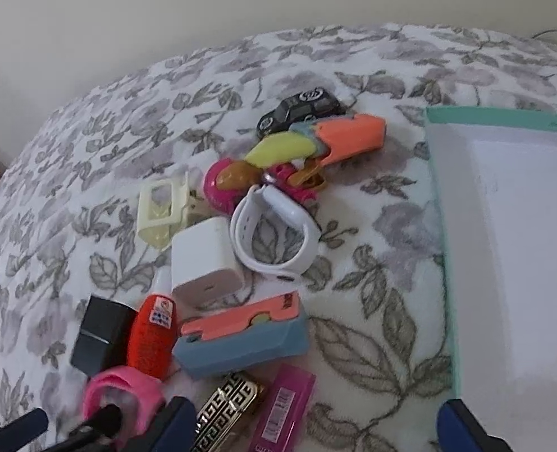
| the pink wristband at (122, 387) camera range | 0.154m |
| the blue-and-orange case at (246, 341) distance from lens | 0.152m |
| nearest pick (the white charger at (204, 262), the white wristband at (274, 229)) | The white charger |
| Distance (the blue-and-orange case at (246, 341), the cream clip at (164, 206)) | 0.134m |
